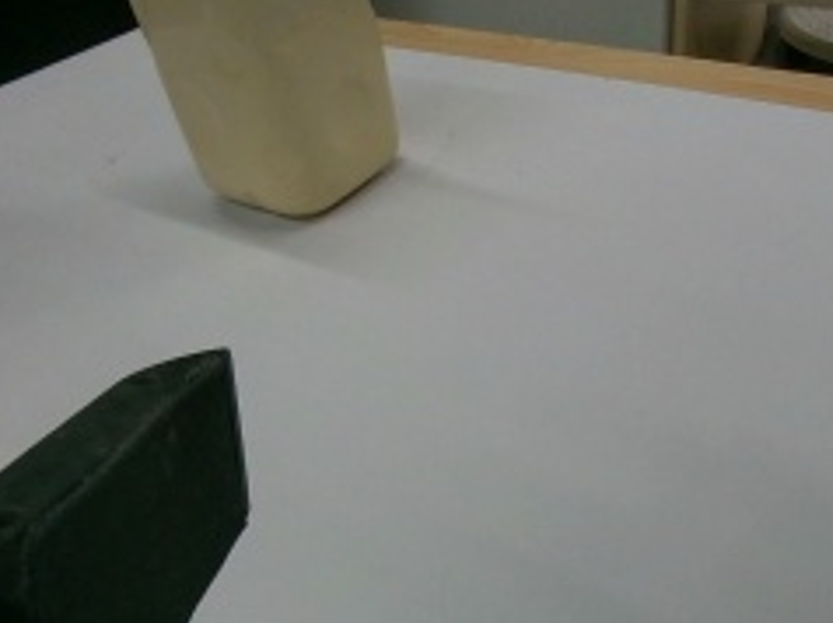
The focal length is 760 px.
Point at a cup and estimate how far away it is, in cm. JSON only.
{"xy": [253, 8], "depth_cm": 29.3}
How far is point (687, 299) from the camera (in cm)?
29.2
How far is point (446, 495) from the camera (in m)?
0.230
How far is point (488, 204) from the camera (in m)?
0.359
